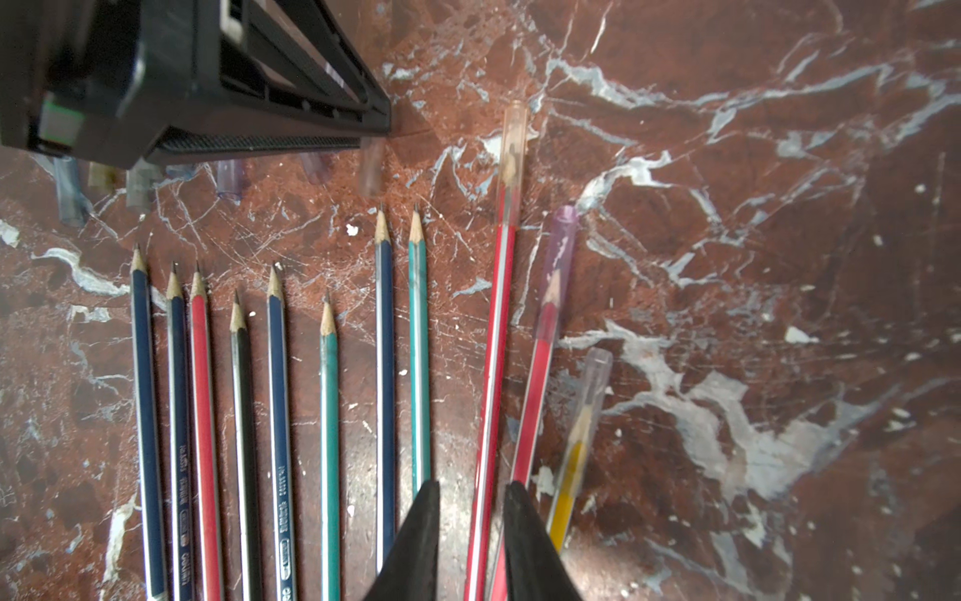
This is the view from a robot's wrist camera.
which direction should the robot hand go, and how much, to face the green pencil @ (415, 247) straight on
A) 2.4 cm to the left, 4.4 cm down B) 2.4 cm to the left, 4.4 cm up C) 2.4 cm to the right, 4.4 cm up D) 2.4 cm to the right, 4.4 cm down
Answer: B
By how much, and which way, is the red pencil @ (205, 434) off to the side of the gripper?
A) 12.6 cm to the right B) 12.6 cm to the left
Answer: B
Moving forward 4 cm along where it's aimed, does the hand stay short of the green pencil @ (415, 247)?
A) Yes B) No
Answer: A
